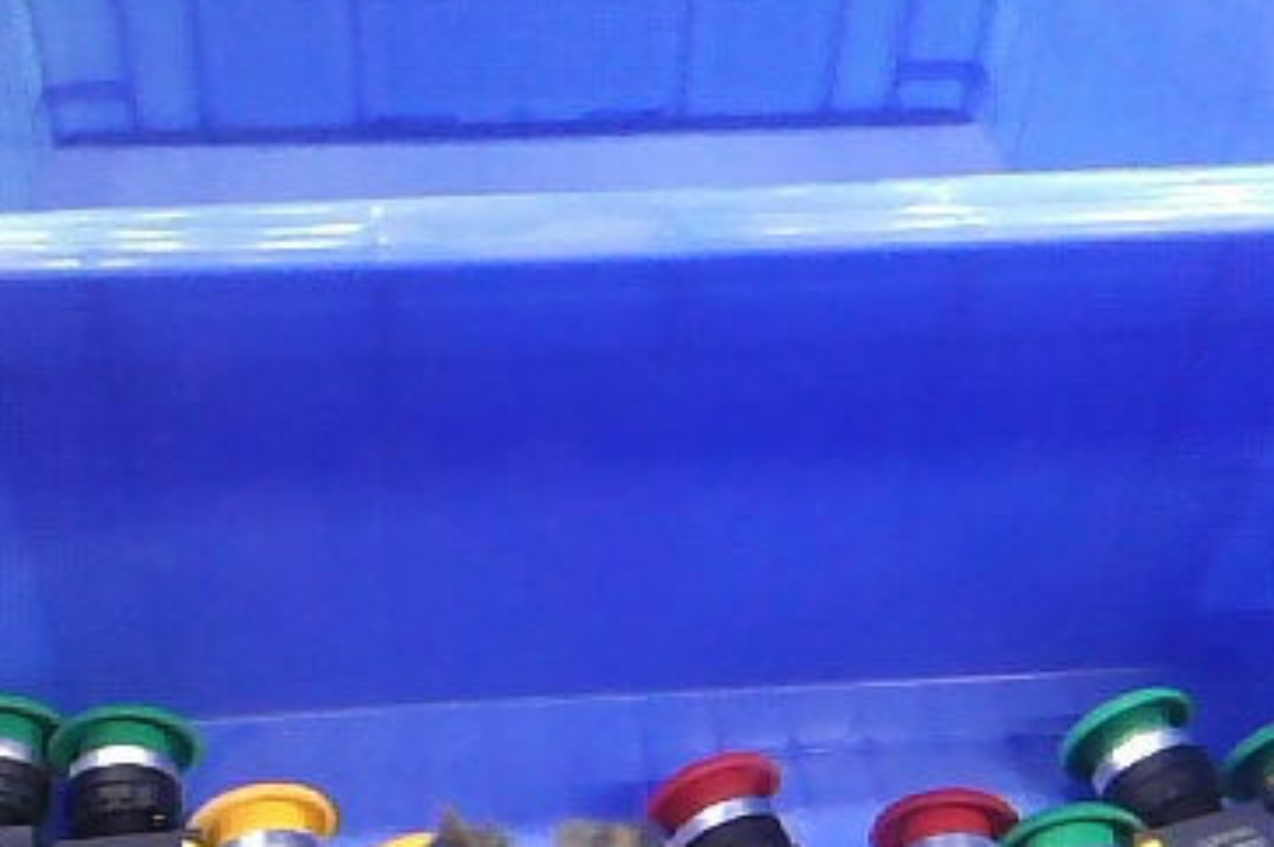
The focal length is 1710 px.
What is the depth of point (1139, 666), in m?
0.513
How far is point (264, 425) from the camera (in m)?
0.415
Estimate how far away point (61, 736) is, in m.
0.447
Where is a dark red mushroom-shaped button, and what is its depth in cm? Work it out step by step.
Pixel: (733, 775)
Endpoints: (650, 809), (774, 763)
Size in pixels = sqrt((774 - 650)^2 + (809 - 763)^2) = 132 px
True size: about 3.5 cm
Distance = focal length * true size / size in pixels = 1710 * 3.5 / 132 = 45.3 cm
